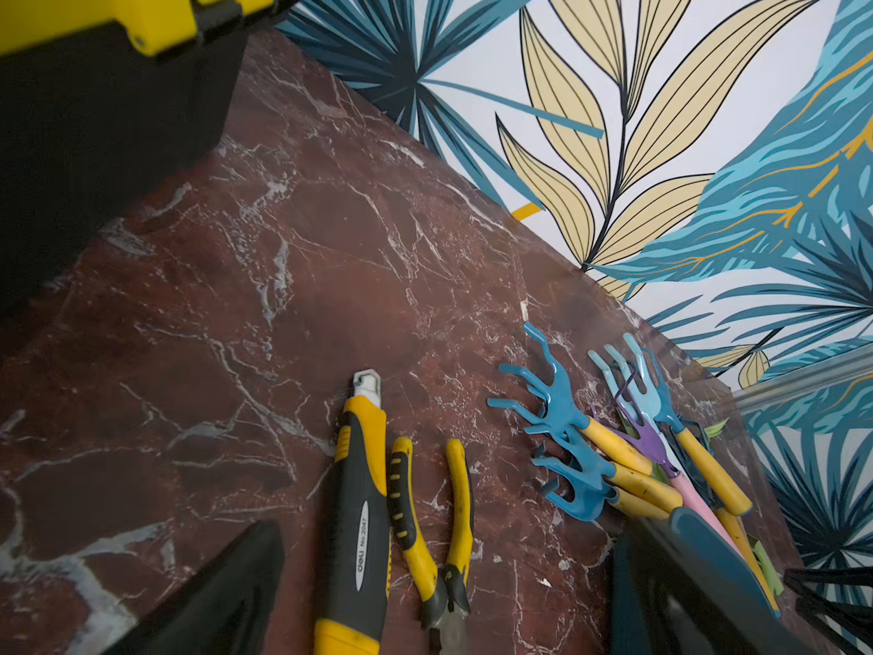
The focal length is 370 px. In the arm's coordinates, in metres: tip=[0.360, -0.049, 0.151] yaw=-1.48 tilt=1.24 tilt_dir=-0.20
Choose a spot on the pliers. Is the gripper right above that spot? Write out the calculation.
Pliers: pixel (442, 585)
Where the gripper would land: (278, 581)
Offset right in the picture ≈ 0.087 m
Offset up in the picture ≈ 0.001 m
Picture right, in the arm's axes = (cos(yaw), sin(yaw)) = (cos(-1.48), sin(-1.48)) = (0.091, -0.996)
Picture up, in the arm's axes = (-sin(yaw), cos(yaw)) = (0.996, 0.091)
Move = offset right × picture right + offset up × picture up = 0.087 × (0.091, -0.996) + 0.001 × (0.996, 0.091) = (0.009, -0.087) m
New position = tip + move = (0.360, -0.049) + (0.009, -0.087) = (0.369, -0.136) m
Distance to move = √(0.009² + (-0.087)²) = 0.087 m
Lined up (within 0.02 m)? 0.087 ≥ 0.02, so no
